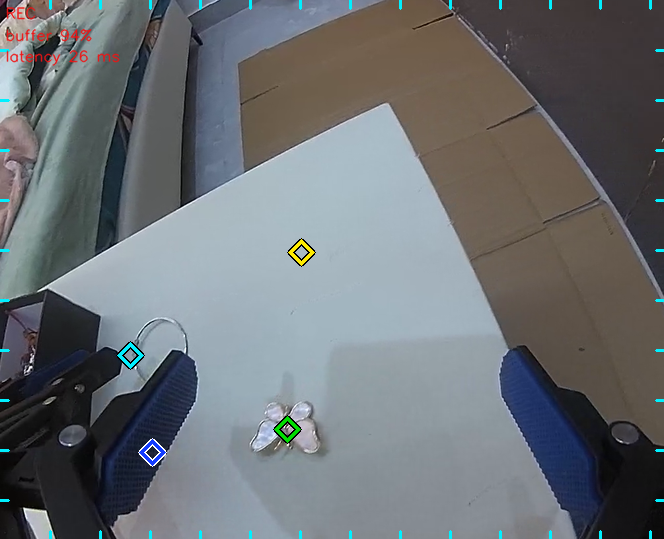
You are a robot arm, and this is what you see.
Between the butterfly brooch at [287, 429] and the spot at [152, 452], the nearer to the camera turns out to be the spot at [152, 452].
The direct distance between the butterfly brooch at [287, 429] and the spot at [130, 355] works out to 0.148 m.
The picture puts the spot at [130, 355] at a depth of 0.280 m.
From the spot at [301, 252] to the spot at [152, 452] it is 0.182 m.
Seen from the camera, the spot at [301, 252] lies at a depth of 0.257 m.
